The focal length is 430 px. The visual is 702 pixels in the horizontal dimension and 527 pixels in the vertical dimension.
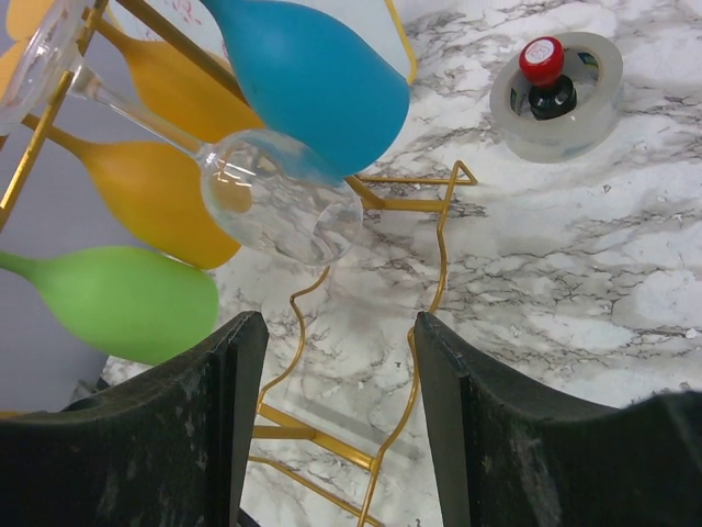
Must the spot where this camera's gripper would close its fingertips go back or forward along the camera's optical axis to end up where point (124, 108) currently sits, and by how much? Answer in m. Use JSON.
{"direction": "forward", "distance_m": 0.040}

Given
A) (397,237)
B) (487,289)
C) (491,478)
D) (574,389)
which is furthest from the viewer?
(397,237)

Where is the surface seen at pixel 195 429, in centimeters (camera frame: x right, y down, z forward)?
(-3.2, 3.3, 8.5)

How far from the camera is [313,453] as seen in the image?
0.438 metres

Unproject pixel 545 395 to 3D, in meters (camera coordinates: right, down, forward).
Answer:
(0.033, 0.023, 0.075)

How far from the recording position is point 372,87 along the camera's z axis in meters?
0.250

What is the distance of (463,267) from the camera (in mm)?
415

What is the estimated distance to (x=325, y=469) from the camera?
424 millimetres

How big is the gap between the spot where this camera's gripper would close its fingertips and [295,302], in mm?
376

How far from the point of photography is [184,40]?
0.847 feet

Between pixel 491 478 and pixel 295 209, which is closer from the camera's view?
pixel 491 478

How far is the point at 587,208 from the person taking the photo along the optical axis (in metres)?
0.369

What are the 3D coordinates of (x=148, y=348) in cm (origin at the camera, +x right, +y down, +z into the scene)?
(-14.2, 5.6, 29.5)

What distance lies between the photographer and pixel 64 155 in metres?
0.647

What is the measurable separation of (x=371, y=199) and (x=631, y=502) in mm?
392

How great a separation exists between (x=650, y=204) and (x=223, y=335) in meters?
0.362

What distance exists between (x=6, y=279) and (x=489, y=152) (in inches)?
27.21

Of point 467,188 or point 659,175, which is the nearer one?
point 659,175

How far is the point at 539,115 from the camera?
406 millimetres

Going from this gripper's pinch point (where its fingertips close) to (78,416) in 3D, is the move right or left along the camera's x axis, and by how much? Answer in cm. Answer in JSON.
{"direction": "left", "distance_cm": 3.3}

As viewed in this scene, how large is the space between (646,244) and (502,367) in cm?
31.6

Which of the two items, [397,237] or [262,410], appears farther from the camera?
[397,237]

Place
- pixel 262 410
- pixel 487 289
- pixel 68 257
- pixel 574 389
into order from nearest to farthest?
pixel 68 257, pixel 574 389, pixel 487 289, pixel 262 410

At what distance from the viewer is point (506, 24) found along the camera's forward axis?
0.485 meters

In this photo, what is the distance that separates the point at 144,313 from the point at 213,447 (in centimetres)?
21.7

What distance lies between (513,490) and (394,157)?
478 millimetres

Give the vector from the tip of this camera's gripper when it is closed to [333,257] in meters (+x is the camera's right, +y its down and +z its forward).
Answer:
(-0.007, -0.025, 0.123)
